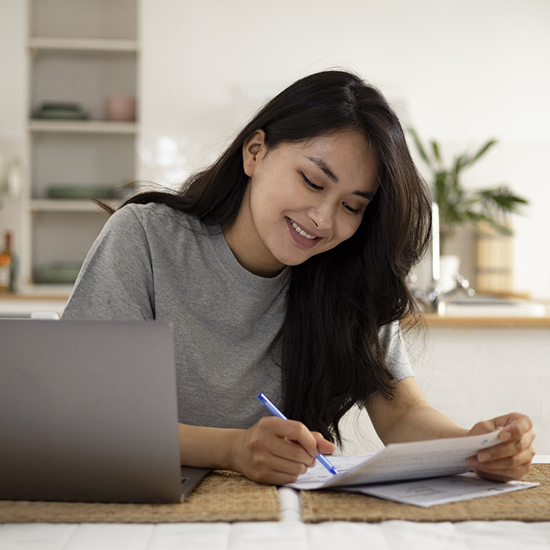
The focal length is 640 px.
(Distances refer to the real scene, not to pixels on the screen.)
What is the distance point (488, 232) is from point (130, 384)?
3190 mm

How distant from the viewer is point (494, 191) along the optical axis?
336cm

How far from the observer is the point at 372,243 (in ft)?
4.20

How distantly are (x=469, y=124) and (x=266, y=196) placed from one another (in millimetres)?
2772

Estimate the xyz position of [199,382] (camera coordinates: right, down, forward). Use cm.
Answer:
(-14, 20, 117)

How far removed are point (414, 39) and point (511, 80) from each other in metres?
0.60

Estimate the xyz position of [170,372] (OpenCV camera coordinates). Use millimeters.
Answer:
(-107, 100, 653)

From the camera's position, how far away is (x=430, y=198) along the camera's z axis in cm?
128

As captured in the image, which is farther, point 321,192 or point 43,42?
point 43,42

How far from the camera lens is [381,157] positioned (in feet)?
3.61

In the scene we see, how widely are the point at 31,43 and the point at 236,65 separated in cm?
110

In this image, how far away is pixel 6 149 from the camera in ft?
11.4

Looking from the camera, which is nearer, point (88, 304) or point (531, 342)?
point (88, 304)

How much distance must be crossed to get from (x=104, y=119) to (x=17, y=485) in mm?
3200

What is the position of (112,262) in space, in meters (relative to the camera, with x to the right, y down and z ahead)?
(-0.27, -0.02, 1.05)

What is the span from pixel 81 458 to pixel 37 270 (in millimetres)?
3101

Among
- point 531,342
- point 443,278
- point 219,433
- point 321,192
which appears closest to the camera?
point 219,433

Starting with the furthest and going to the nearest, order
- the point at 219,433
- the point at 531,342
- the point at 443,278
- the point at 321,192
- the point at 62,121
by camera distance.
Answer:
the point at 62,121 > the point at 443,278 > the point at 531,342 > the point at 321,192 > the point at 219,433

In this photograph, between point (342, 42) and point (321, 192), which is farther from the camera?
point (342, 42)

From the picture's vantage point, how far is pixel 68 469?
0.69m

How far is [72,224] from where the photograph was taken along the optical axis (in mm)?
3662

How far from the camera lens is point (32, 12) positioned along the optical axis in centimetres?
356

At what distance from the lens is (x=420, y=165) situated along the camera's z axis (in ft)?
11.7
